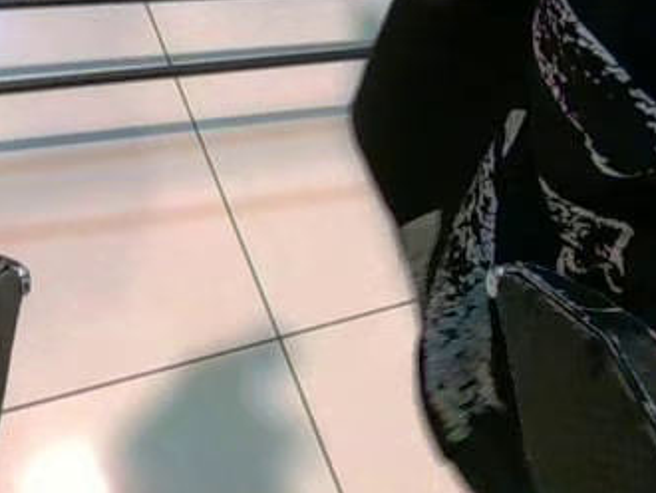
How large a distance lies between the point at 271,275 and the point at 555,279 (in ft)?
2.86

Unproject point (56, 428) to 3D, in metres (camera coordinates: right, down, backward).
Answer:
(-0.274, 0.185, -0.801)

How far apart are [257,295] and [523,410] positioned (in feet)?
2.80

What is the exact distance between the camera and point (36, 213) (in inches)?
34.84

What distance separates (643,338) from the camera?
3.66 inches

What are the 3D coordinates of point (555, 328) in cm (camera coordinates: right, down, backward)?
(2.7, 1.0, -10.2)

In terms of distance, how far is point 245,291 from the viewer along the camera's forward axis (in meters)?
0.95

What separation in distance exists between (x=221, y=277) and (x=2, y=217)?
0.26 meters

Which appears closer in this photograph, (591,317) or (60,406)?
(591,317)

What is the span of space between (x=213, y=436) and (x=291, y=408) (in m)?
0.10

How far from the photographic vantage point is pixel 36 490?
772 millimetres

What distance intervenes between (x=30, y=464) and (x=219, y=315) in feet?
0.85

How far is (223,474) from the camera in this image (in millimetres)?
848

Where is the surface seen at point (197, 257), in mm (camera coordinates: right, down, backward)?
(-154, 13, -945)

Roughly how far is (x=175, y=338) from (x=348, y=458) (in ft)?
0.75

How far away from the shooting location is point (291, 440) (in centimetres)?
89.2

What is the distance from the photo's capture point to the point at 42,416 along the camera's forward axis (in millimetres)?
801

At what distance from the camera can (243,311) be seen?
938 millimetres

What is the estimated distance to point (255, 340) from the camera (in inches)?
36.54
